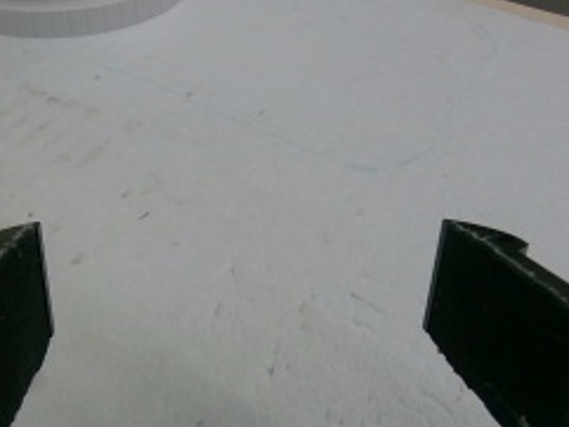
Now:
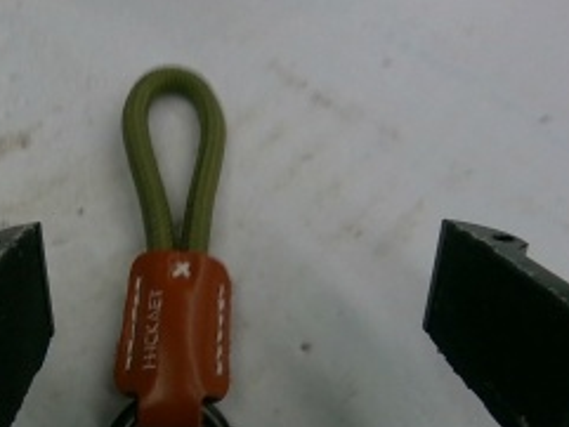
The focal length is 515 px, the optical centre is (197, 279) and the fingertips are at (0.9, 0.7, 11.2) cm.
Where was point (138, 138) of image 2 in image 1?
out of view
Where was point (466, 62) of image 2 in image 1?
[147, 72]
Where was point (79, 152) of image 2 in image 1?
out of view
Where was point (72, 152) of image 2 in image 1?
out of view
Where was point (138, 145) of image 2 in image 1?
out of view
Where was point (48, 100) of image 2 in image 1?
out of view
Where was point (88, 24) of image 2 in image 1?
out of view
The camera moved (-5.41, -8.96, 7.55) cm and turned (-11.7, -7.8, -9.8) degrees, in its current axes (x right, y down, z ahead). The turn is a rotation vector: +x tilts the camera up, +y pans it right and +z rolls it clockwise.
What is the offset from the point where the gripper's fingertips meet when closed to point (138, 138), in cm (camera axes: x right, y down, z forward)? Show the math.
Same point in image 1: out of view, so can't triangulate
Estimated depth: about 13.9 cm
Right of the camera = (x - centre x) * depth / focal length = (138 - 197) * 13.9 / 515 = -1.6 cm
Down from the camera = (y - centre y) * depth / focal length = (138 - 279) * 13.9 / 515 = -3.8 cm
Offset = (right, down, depth) - fingertips = (-1.6, -3.8, 13.9) - (0.9, 0.7, 11.2) = (-2.5, -4.5, 2.7) cm
Between the fingers? no
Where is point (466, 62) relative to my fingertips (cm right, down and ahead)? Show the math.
Same point in image 1: (147, 72)
Lens distortion: small
Corrected for the turn = (147, 72) rotated by (11.7, 7.8, 9.8) degrees = (265, -63)
Shift in x = 265 - 466 = -201 px
Pixels from centre = 265 - 197 = 68 px
Depth = (focal length * move right - pixels from centre * move ahead) / shift = (515 * (-5.41) - 68 * 7.55) / (-201) = (-2786.15 - 513.4) / (-201) = -3299.55 / (-201) = 16.4 cm
Right of the camera = (x - centre x) * depth / focal length = (466 - 197) * 16.4 / 515 = 8.6 cm
Down from the camera = (y - centre y) * depth / focal length = (62 - 279) * 16.4 / 515 = -6.9 cm
Offset = (right, down, depth) - fingertips = (8.6, -6.9, 16.4) - (0.9, 0.7, 11.2) = (7.7, -7.6, 5.2) cm
Between the fingers? no
